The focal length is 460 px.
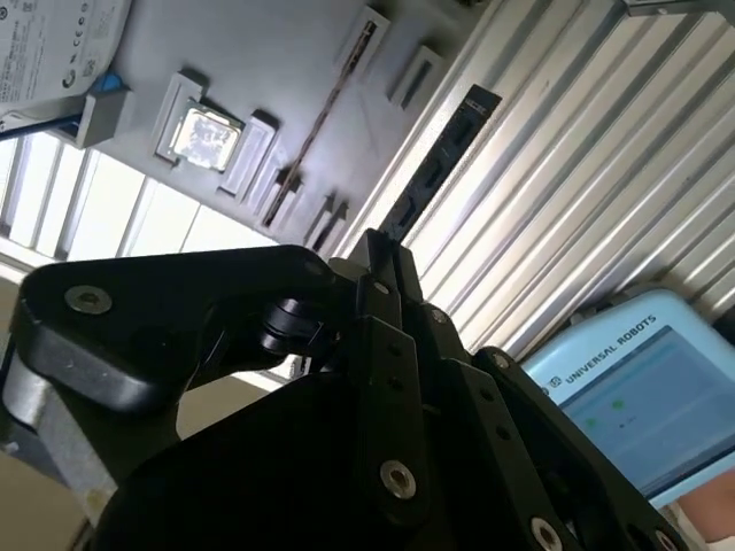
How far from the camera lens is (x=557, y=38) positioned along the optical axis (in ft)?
0.873

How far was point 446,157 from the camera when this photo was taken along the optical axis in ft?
0.467

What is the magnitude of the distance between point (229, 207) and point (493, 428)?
267 mm

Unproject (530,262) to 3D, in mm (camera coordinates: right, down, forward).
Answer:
(122, -9, 338)

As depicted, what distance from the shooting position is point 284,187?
29.0cm

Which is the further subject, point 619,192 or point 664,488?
point 664,488

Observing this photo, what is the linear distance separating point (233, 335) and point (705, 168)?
1.122 feet

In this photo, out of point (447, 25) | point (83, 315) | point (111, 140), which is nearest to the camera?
point (83, 315)

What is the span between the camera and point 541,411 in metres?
0.099

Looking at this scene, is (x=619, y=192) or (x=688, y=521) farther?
(x=688, y=521)

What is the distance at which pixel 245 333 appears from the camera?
102 mm

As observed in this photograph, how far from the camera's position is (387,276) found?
126 millimetres

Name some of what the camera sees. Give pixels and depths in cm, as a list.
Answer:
- ram (442, 167): 14.3 cm

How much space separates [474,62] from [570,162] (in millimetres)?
93

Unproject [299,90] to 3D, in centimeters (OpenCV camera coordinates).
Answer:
(-4.1, -11.2, 27.3)

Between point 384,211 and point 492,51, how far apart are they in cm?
12.0

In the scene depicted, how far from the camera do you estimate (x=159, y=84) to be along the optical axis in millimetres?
270

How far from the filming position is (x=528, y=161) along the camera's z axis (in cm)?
30.2
